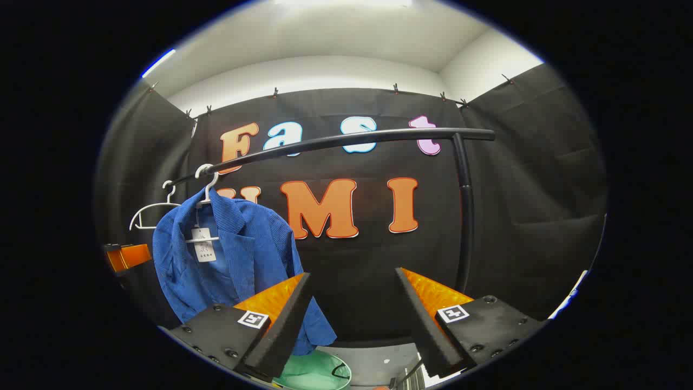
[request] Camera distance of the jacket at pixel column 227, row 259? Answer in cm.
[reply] 29.2 centimetres
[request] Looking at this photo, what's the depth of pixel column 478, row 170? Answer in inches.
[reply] 35.0 inches
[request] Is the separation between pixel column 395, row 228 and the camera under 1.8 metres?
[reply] Yes
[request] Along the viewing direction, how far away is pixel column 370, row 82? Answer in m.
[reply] 1.004 metres
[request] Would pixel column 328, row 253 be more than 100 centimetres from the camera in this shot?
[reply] No
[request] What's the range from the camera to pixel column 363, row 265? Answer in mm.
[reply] 834 millimetres
